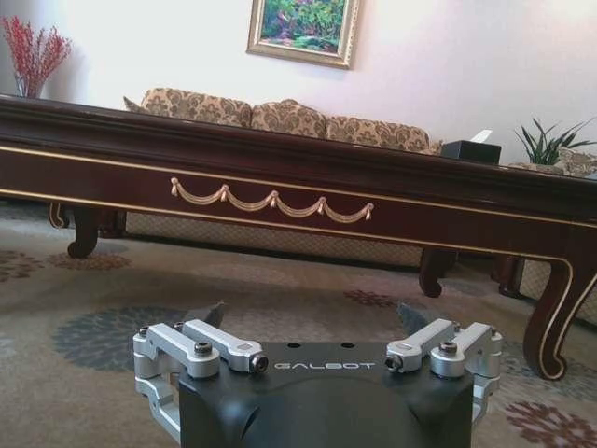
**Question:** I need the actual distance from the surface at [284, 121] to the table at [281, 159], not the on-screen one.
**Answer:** 185.3 centimetres.

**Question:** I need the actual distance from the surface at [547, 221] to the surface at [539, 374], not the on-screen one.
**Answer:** 40.0 centimetres.

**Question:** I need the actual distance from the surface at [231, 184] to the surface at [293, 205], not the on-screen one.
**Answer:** 14.5 centimetres.

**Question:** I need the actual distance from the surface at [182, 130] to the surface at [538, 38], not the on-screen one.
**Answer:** 333.6 centimetres.

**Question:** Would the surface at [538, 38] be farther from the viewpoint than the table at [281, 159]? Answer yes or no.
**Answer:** Yes.

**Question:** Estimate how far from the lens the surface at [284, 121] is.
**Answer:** 255.9 centimetres.

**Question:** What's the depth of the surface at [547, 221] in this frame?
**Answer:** 87.1 centimetres.

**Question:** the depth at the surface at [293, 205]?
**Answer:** 82.8 centimetres.

